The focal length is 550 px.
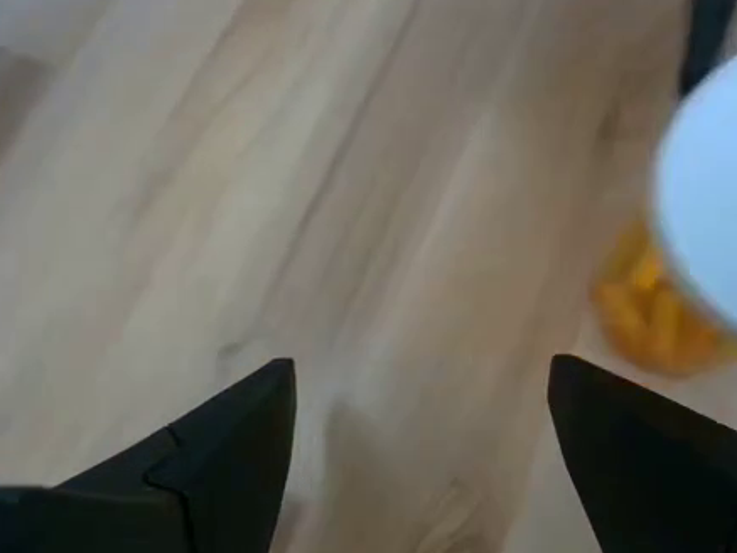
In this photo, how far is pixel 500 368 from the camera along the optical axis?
132 mm

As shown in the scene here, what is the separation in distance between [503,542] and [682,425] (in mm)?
62

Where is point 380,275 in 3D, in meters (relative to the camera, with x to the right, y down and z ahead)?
(0.003, 0.000, 0.143)

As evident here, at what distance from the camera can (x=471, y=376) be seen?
13.2cm

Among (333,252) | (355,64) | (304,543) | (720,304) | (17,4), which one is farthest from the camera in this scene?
(17,4)

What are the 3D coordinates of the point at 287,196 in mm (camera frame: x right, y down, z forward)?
(-23, -22, 154)

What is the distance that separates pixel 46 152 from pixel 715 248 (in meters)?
0.177

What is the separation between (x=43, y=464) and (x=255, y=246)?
7.6cm

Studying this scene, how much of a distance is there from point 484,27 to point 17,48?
0.507 ft

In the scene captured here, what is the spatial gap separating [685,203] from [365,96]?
0.355 ft

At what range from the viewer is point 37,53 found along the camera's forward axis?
18.2cm

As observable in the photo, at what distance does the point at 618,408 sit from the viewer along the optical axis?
8.0cm

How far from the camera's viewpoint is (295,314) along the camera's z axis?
14.2cm

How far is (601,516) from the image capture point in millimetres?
86

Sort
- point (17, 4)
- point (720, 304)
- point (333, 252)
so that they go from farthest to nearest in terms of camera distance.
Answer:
point (17, 4) > point (333, 252) > point (720, 304)

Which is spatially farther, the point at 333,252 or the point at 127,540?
the point at 333,252

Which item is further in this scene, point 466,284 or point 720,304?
point 466,284

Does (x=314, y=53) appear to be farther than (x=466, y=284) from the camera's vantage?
Yes

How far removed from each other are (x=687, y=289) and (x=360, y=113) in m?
0.110

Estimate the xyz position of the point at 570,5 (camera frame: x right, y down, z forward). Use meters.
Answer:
(0.062, -0.083, 0.168)

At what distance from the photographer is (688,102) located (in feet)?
0.252

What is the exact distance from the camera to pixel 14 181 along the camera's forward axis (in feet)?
0.542

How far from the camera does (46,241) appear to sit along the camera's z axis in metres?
0.157
